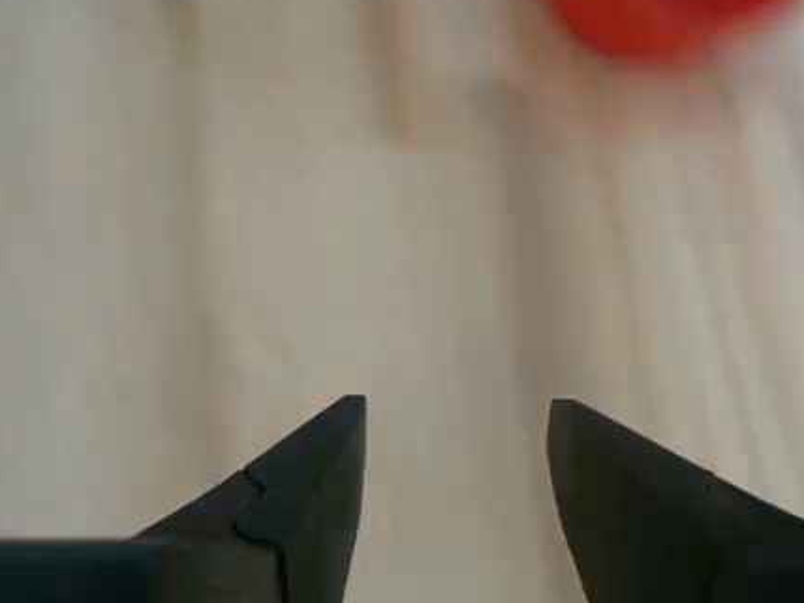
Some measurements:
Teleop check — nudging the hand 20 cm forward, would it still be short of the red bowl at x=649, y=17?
No
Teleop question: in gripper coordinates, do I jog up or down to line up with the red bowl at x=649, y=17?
Up
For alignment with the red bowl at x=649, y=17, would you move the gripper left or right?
Right
